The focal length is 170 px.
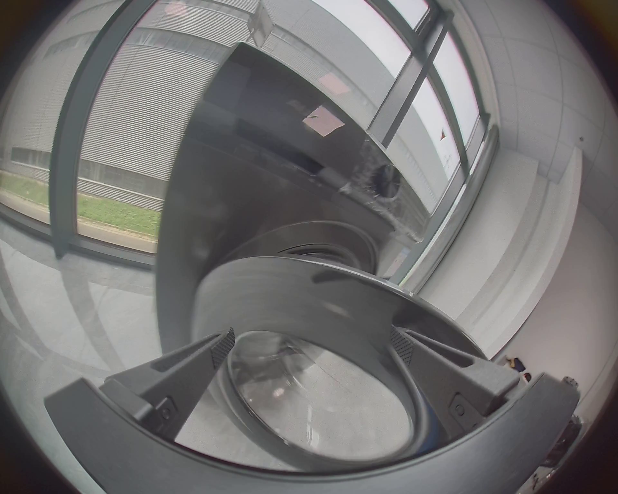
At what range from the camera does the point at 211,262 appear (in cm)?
21.7

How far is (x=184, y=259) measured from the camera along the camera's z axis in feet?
0.642

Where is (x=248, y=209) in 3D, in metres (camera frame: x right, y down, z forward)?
(-0.076, -0.047, 0.201)

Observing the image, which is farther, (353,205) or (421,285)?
(421,285)

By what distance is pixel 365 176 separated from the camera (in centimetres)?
24.2

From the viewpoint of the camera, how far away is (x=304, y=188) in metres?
0.216

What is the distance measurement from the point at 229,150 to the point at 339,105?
0.153 meters

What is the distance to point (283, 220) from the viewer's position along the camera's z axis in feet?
0.761

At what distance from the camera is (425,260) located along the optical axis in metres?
1.863

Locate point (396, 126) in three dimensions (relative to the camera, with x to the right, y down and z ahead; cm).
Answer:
(51.2, -69.8, 76.8)

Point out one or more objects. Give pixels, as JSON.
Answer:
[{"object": "door", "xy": [310, 398]}]

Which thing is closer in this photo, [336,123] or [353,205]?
[336,123]

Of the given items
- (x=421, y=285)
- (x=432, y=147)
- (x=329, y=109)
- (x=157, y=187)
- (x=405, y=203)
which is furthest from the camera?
(x=421, y=285)

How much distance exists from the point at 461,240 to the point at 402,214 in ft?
7.437

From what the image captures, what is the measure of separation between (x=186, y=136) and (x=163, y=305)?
25.2 centimetres

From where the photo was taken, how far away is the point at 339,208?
259 mm

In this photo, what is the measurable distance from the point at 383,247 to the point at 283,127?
32.3 centimetres

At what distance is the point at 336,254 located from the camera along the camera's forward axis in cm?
32.6
